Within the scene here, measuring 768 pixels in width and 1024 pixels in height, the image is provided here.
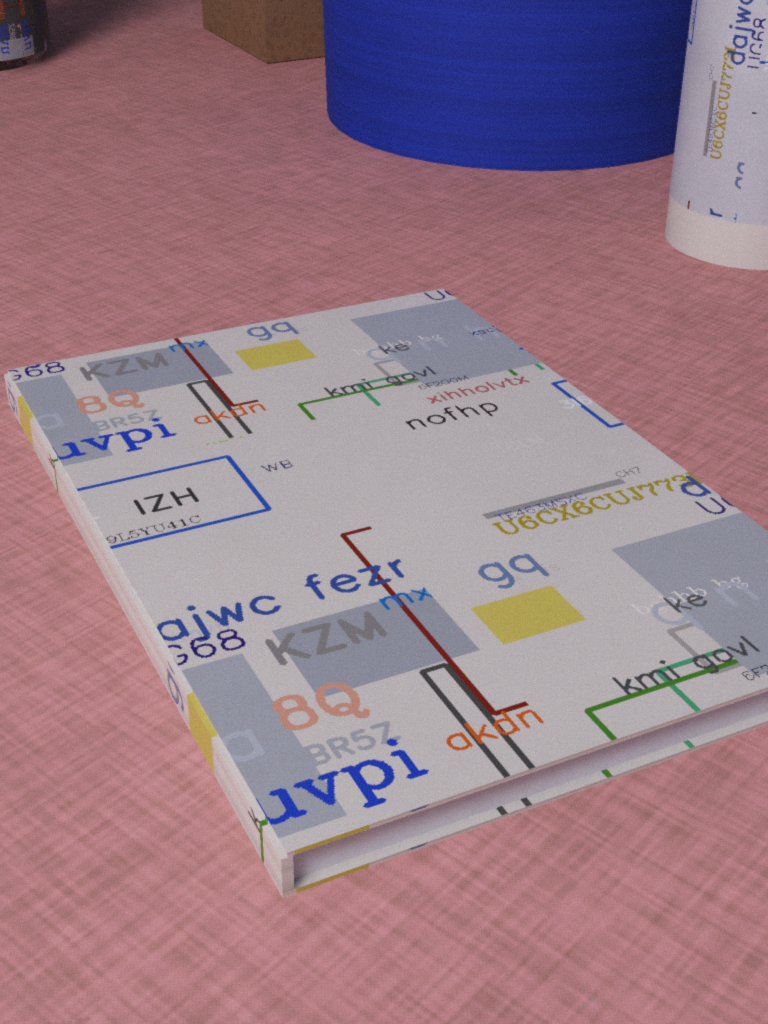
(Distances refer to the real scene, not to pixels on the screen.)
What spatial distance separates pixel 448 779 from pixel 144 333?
0.21 meters

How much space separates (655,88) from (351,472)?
283 millimetres

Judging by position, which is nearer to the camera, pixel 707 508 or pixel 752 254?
pixel 707 508

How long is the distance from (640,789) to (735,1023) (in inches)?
1.91

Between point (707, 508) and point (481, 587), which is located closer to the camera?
point (481, 587)

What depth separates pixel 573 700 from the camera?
0.24 meters

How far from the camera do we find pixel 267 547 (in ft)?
0.94

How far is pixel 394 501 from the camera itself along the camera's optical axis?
30.2 centimetres

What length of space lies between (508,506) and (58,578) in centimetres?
9.8

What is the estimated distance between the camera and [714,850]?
227 mm

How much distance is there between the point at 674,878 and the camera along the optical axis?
222 mm

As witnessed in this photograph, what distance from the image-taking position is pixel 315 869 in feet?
0.72

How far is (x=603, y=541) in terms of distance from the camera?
0.29m

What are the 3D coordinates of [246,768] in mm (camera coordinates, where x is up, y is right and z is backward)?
(-43, -23, -229)

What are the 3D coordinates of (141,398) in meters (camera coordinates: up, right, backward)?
(0.028, -0.060, -0.343)

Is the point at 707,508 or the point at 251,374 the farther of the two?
the point at 251,374

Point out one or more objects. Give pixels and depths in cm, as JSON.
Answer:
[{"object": "book", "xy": [401, 572], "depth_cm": 27.9}]

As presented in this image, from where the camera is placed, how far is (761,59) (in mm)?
411
